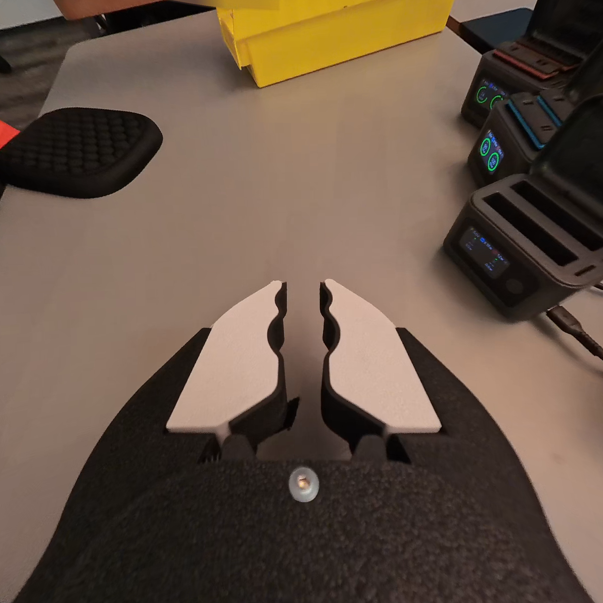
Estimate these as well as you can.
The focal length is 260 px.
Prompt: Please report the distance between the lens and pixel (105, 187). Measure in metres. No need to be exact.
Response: 0.27 m.

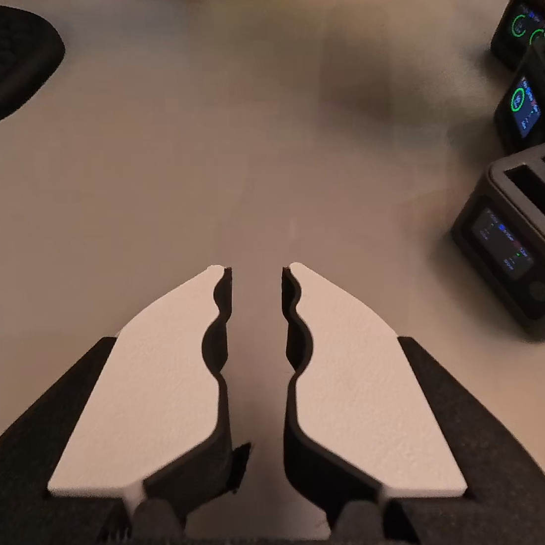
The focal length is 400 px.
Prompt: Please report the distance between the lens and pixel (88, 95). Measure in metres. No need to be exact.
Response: 0.30 m.

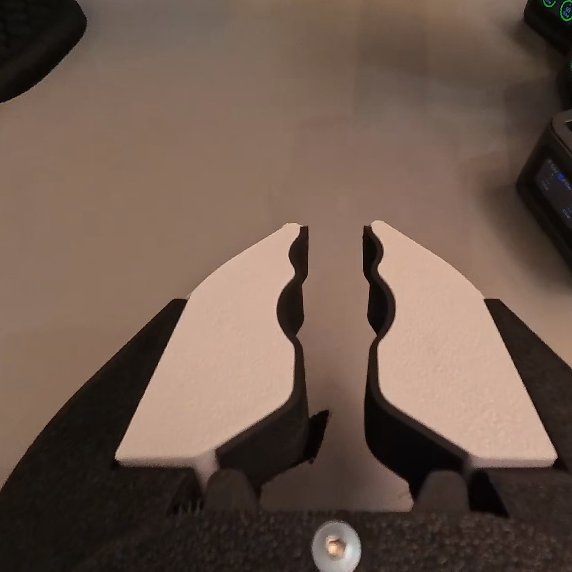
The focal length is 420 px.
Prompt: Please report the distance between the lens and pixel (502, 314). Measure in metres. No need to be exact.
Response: 0.09 m.

